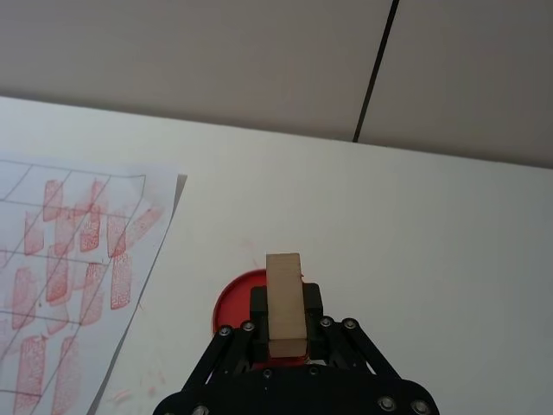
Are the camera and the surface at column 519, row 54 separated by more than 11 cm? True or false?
true
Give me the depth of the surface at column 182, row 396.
roughly 10.3 cm
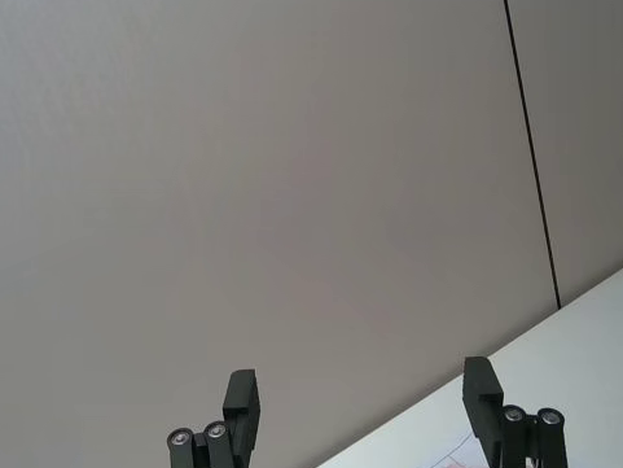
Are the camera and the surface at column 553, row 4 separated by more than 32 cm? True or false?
true
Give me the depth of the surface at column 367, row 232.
roughly 40.2 cm
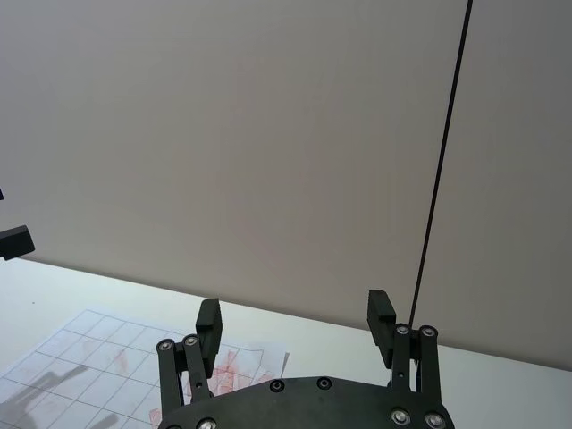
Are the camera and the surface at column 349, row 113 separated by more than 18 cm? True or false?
true
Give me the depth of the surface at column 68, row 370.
roughly 39.2 cm
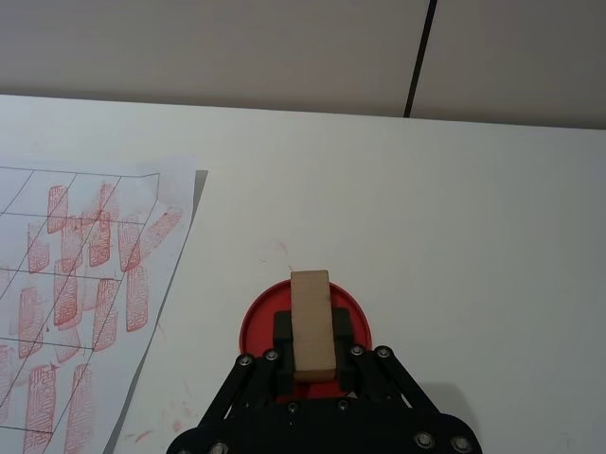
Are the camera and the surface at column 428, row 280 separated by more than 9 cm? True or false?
true
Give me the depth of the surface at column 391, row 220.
roughly 21.3 cm
